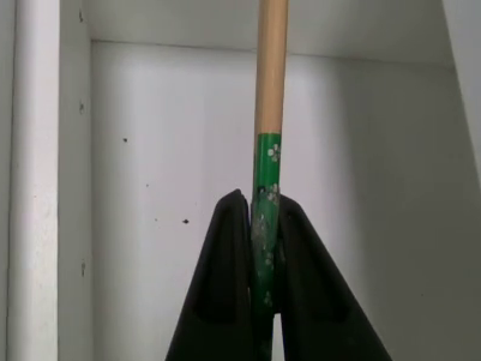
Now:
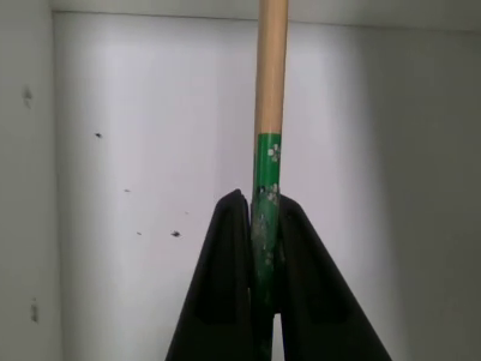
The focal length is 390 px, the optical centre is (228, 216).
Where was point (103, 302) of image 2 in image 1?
[128, 273]
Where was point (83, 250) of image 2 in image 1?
[112, 231]
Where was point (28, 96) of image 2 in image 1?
[81, 108]
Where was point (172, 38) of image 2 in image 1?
[185, 64]
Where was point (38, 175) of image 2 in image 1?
[84, 169]
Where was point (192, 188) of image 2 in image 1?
[200, 184]
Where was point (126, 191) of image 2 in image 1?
[147, 185]
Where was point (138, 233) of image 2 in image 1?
[156, 218]
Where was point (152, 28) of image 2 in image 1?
[169, 55]
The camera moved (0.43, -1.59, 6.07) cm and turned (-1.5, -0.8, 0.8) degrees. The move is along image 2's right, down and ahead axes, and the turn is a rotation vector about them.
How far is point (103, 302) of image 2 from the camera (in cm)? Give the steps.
Match in image 1: (128, 273)
Lens distortion: small
Corrected for the turn = (128, 273) rotated by (1.5, 0.8, -0.8) degrees = (135, 264)
Shift in y = 264 - 302 = -38 px
Pixels from centre = 264 - 216 = 48 px
Depth = (focal length * move down - pixels from centre * move ahead) / shift = (390 * (-1.59) - 48 * 6.07) / (-38) = (-620.1 - 291.36) / (-38) = -911.46 / (-38) = 24.0 cm
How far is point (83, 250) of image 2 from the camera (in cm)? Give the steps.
Match in image 1: (112, 231)
Lens distortion: small
Corrected for the turn = (112, 231) rotated by (1.5, 0.8, -0.8) degrees = (118, 222)
Shift in x = 118 - 83 = 35 px
Pixels from centre = 118 - 228 = -110 px
Depth = (focal length * move right - pixels from centre * move ahead) / shift = (390 * 0.43 - (-110) * 6.07) / 35 = (167.7 - (-667.7)) / 35 = 835.4 / 35 = 23.9 cm
